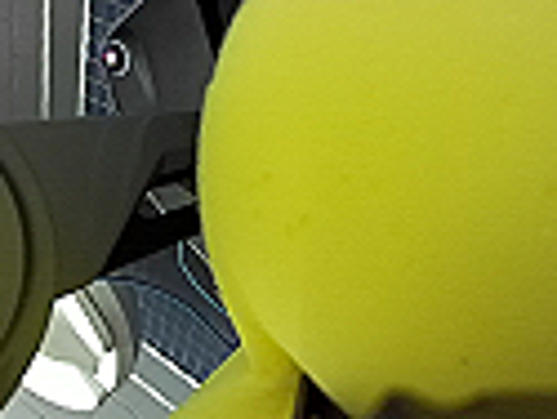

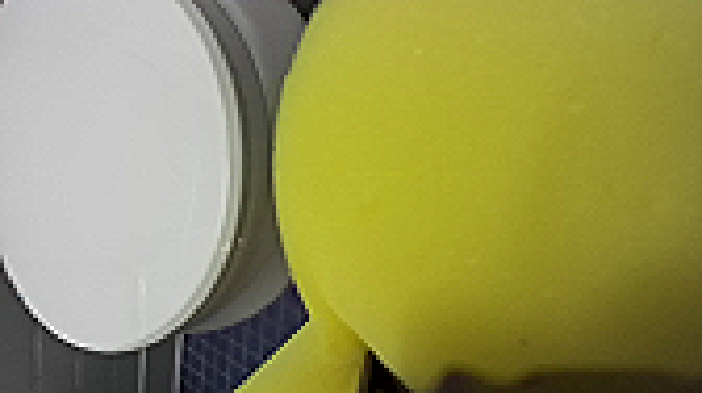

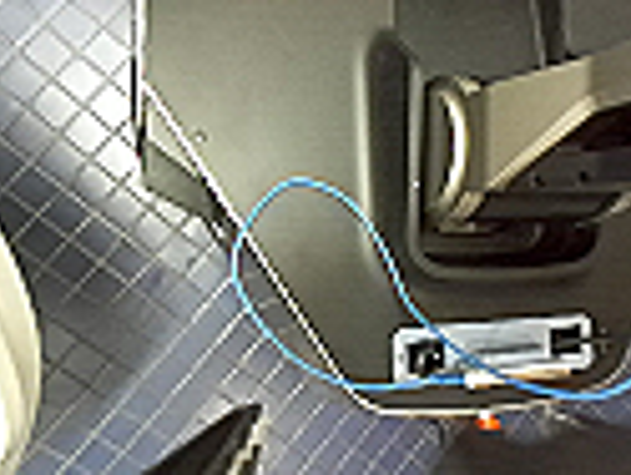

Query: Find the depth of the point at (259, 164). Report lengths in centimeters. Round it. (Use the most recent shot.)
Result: 39 centimeters.
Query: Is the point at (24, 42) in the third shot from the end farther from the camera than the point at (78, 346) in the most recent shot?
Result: Yes.
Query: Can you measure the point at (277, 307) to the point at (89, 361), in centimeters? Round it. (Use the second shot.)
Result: 50 centimeters.
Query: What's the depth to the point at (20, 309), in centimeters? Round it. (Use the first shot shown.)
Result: 12 centimeters.
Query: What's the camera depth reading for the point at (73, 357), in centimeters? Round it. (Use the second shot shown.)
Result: 86 centimeters.
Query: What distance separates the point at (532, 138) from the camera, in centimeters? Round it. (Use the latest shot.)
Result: 28 centimeters.
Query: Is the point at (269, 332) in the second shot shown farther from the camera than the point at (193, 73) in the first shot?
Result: Yes.
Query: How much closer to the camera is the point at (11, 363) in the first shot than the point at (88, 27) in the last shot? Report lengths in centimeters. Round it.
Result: 51 centimeters.
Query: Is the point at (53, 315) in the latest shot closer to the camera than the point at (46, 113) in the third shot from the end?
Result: Yes.
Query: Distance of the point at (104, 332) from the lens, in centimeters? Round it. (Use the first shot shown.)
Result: 65 centimeters.
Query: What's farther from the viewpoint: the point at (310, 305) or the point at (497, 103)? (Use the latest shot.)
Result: The point at (310, 305).
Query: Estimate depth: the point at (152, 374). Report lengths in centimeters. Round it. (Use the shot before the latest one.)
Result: 101 centimeters.
